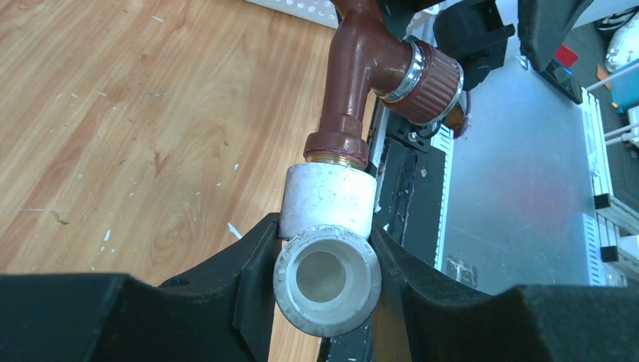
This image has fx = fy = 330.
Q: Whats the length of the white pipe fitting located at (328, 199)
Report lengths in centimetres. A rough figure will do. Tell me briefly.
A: I'd guess 6cm.
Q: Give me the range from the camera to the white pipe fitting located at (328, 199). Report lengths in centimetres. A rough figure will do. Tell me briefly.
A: Close to 11cm.
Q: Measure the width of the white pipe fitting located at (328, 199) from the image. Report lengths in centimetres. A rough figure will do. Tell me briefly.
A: About 3cm.
